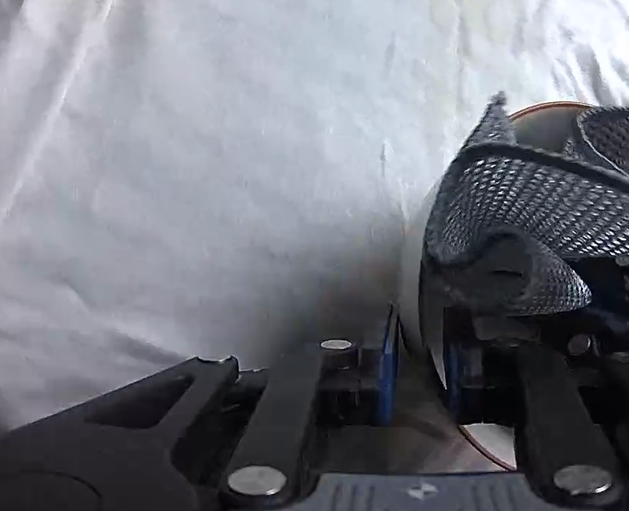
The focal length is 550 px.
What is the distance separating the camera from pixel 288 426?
0.076 meters

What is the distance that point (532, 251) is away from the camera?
0.404ft

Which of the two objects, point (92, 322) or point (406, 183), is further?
point (406, 183)

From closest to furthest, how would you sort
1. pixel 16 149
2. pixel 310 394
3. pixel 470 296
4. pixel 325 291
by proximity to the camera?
pixel 310 394 < pixel 470 296 < pixel 16 149 < pixel 325 291

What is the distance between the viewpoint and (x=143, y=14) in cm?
16.9

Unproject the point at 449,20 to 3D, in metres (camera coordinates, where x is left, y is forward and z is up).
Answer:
(-0.054, 0.208, 0.096)

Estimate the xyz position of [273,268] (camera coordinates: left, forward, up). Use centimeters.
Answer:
(1.4, 18.3, -0.4)

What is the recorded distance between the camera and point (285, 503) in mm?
62

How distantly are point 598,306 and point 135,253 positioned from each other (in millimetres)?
145

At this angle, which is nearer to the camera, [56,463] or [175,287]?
[56,463]

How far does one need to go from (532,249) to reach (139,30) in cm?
14.0

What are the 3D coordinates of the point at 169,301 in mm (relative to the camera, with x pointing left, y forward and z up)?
(46, 172, -15)

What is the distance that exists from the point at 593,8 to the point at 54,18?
24.7 cm

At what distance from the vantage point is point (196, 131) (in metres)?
0.176

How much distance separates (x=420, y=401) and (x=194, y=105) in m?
0.129

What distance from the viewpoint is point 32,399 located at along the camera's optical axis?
15.7cm

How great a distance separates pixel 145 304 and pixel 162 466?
0.109 meters

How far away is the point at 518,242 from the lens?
0.121 m

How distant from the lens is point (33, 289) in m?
0.158

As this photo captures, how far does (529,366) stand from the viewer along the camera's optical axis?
0.090 meters

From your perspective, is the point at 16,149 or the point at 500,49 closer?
the point at 16,149

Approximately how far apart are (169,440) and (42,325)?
0.360 ft

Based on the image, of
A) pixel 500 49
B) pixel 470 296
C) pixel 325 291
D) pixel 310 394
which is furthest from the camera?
pixel 500 49
